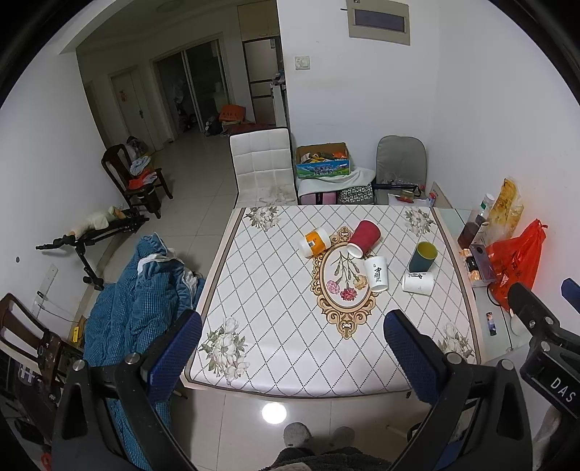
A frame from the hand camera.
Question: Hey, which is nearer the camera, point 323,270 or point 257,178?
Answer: point 323,270

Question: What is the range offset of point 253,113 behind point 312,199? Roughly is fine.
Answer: 2.1 meters

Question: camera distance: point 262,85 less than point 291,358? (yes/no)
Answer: no

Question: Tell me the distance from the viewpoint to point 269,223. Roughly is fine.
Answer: 0.8 meters

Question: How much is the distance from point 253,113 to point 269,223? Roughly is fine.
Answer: 3.6 meters

